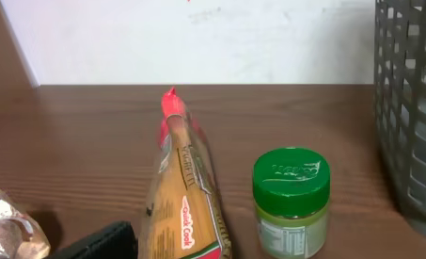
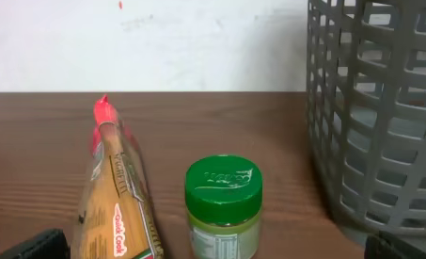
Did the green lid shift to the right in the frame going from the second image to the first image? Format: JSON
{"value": "yes"}
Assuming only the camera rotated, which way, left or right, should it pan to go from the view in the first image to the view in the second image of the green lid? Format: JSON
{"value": "right"}
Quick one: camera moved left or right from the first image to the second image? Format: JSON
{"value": "right"}
